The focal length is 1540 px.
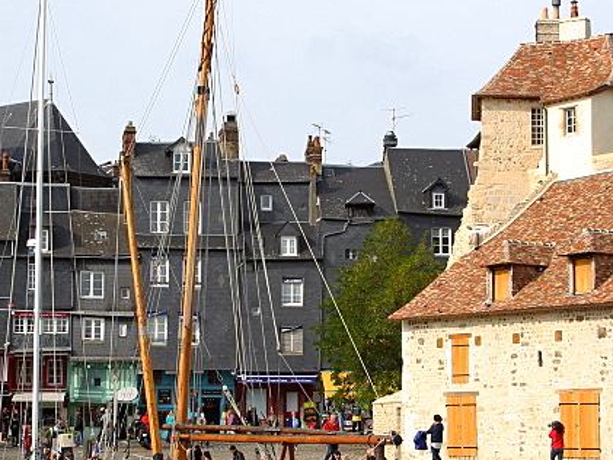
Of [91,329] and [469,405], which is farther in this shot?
[91,329]

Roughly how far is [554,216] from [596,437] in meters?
8.75

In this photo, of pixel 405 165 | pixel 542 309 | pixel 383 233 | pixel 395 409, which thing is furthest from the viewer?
pixel 405 165

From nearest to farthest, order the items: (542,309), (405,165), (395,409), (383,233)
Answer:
(542,309), (395,409), (383,233), (405,165)

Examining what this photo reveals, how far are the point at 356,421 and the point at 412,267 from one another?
19.9 ft

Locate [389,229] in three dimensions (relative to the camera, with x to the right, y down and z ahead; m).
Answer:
(3.19, -0.02, 59.30)

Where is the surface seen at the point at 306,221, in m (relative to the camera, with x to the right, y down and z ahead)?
(0.00, -0.36, 70.96)

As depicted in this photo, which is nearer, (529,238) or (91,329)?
(529,238)

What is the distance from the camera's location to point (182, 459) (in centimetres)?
3140

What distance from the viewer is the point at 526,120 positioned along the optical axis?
48238 millimetres

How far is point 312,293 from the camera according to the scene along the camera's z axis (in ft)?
226

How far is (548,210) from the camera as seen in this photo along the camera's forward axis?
4411cm

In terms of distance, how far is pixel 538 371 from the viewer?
38.0m

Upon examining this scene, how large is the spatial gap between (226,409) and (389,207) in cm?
1216

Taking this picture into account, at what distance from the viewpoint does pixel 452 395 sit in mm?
40529

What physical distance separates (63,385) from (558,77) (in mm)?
30052

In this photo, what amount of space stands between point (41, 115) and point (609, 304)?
14940 mm

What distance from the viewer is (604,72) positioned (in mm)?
46412

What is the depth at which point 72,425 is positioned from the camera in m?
64.6

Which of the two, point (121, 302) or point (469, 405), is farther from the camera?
point (121, 302)

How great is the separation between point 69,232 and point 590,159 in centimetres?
3125

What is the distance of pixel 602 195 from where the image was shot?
42.9m

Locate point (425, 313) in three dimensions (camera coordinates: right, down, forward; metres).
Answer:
(3.20, 2.25, 41.34)
